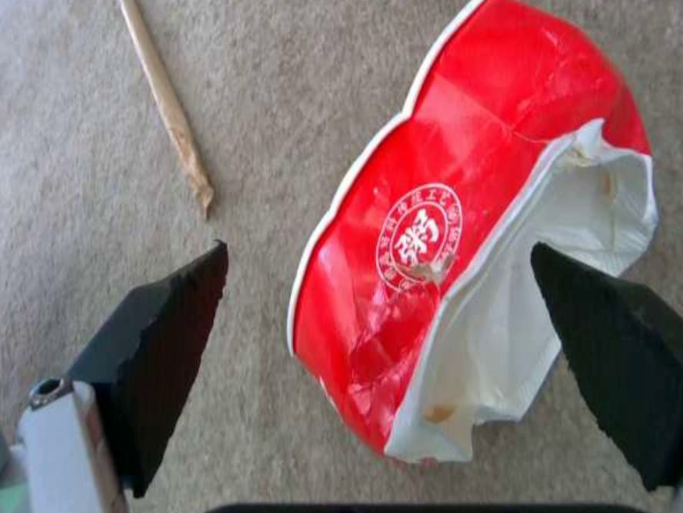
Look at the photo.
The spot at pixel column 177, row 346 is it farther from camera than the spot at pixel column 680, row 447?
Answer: Yes
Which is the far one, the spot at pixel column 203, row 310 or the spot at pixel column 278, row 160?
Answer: The spot at pixel column 278, row 160 lies farther out.
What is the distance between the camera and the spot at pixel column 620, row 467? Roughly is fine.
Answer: Its depth is about 14 cm.
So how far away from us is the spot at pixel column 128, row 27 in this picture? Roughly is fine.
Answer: It's 34 cm away.
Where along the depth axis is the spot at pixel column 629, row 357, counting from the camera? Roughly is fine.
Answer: Maybe 8 cm.
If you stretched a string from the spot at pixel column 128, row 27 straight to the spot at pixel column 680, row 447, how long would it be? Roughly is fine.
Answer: Roughly 42 cm.
